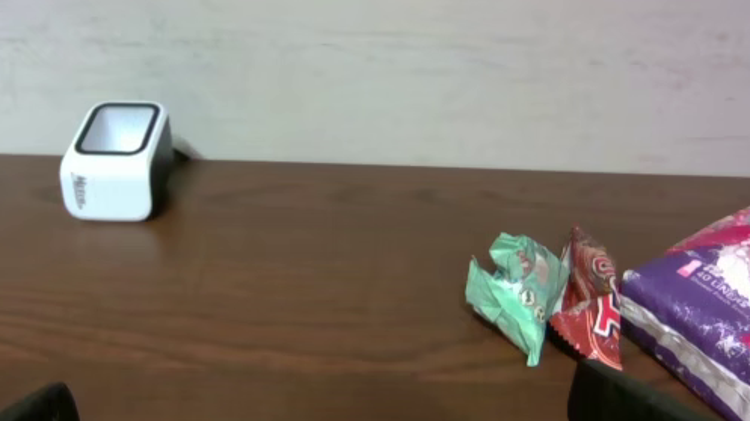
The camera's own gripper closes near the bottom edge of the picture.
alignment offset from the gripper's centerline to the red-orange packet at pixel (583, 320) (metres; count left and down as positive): -0.174, 0.106
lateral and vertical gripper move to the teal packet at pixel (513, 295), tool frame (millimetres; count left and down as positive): -135, 99
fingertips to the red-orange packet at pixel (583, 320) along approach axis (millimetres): 190
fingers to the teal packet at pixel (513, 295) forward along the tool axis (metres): 0.210
